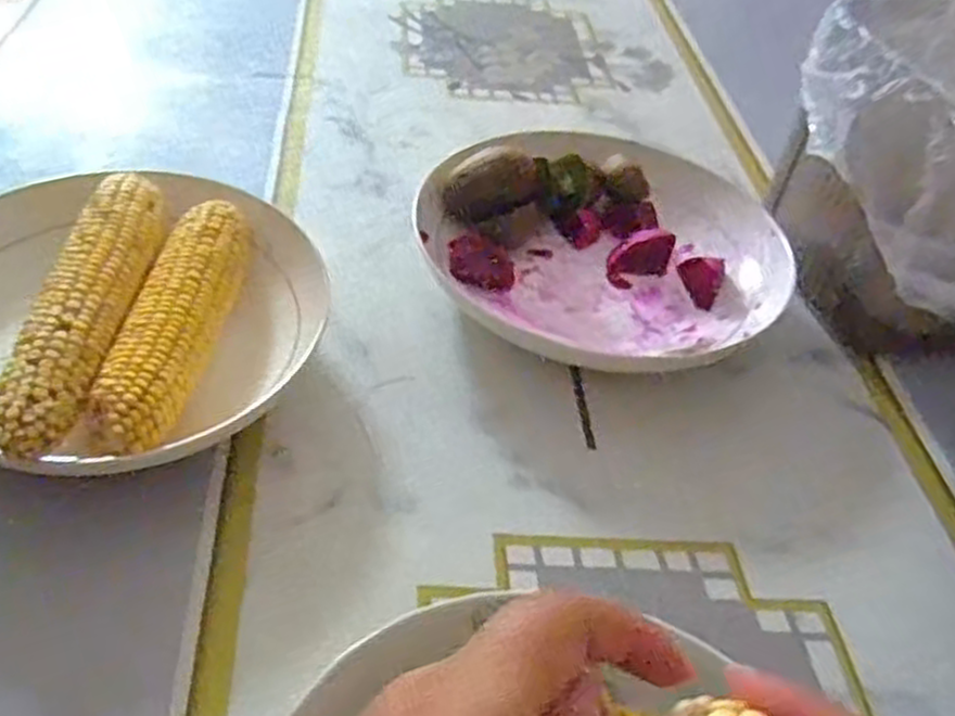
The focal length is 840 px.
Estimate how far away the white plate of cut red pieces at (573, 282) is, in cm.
50.4
